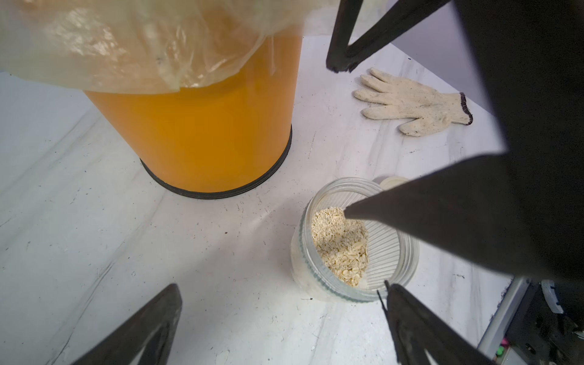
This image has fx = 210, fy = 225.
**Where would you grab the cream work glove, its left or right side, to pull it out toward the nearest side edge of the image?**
right

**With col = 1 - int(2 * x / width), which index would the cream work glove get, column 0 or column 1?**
column 0

